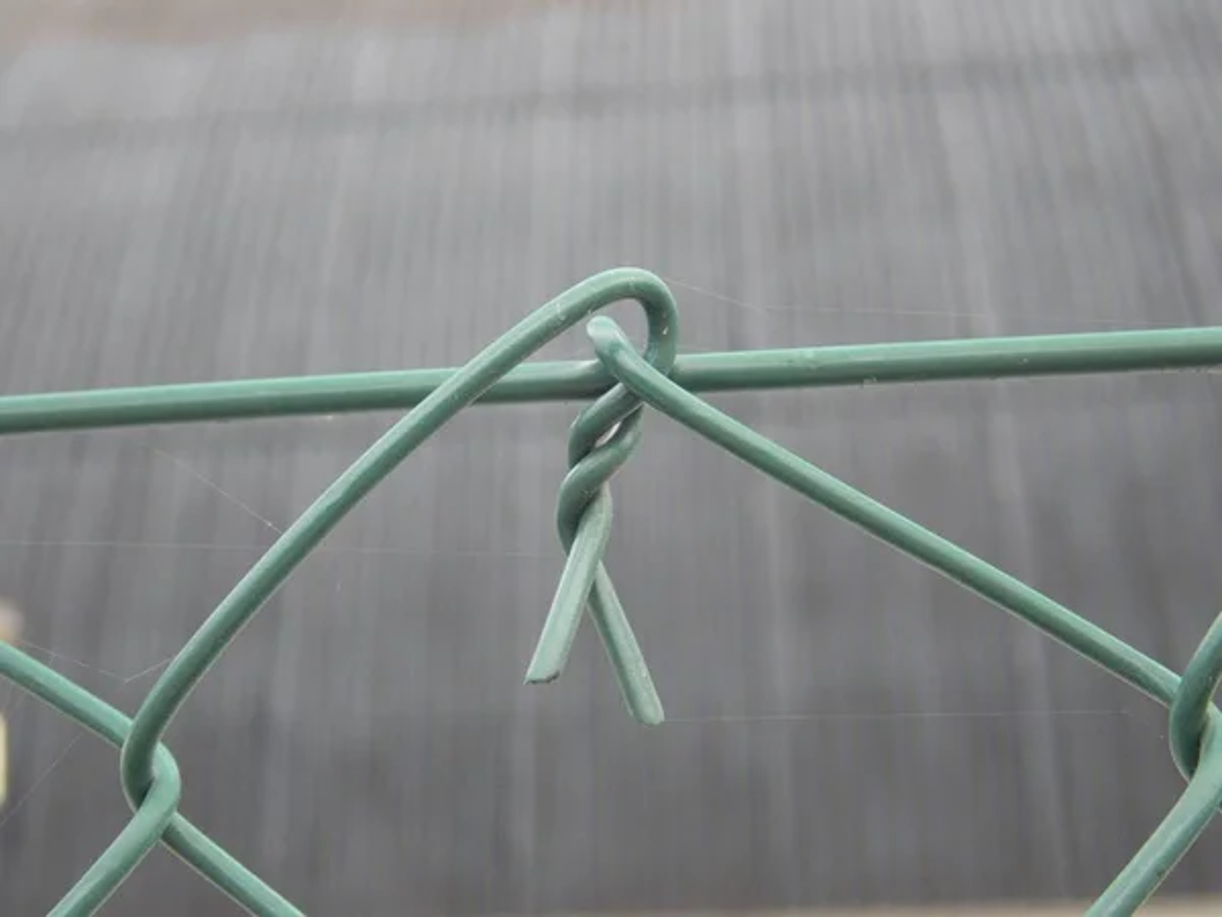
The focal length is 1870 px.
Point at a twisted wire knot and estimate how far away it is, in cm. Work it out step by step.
Position in the image: (591, 541)
Opposite edges: (628, 708), (652, 341)
Size in the image = sqrt((652 - 628)^2 + (708 - 341)^2) = 368 px
Actual size: about 2.8 cm
Distance = focal length * actual size / size in the image = 1870 * 2.8 / 368 = 14.2 cm
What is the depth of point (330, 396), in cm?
15.2
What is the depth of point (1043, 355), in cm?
14.8
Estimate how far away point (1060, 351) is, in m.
0.148
